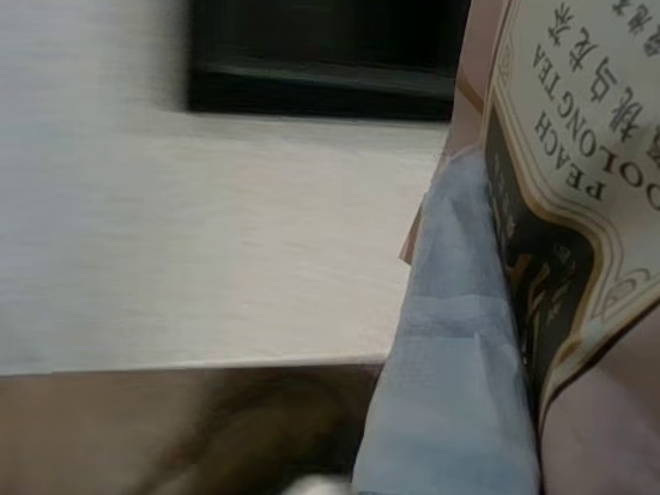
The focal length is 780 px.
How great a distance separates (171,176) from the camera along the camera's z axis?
32.2cm

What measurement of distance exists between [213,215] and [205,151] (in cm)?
2.6

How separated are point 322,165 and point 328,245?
34mm

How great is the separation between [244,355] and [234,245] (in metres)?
0.048

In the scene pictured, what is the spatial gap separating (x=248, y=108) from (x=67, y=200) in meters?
0.077

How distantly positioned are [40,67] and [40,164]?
36mm

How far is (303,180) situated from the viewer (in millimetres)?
332

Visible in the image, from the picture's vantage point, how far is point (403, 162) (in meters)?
0.339

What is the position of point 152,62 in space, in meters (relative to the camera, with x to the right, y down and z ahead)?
(-0.067, -0.071, 0.312)

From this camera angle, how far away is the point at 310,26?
31.1cm

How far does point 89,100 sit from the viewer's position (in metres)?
0.310

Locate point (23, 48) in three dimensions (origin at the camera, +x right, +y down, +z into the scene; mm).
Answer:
(-111, -73, 302)

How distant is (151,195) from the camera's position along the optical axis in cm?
32.1

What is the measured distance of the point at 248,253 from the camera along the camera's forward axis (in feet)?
1.093

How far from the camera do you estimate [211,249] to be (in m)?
0.330

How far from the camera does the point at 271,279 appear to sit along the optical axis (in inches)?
13.29

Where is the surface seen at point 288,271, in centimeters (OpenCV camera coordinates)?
(-1.6, 1.0, 33.8)

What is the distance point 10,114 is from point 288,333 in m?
0.137
